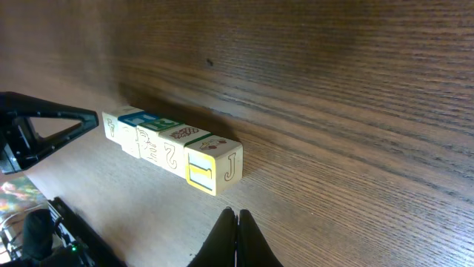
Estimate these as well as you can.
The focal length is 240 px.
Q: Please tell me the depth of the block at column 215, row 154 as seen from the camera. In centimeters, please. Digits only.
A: 15.6
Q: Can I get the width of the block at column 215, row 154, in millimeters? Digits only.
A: 40
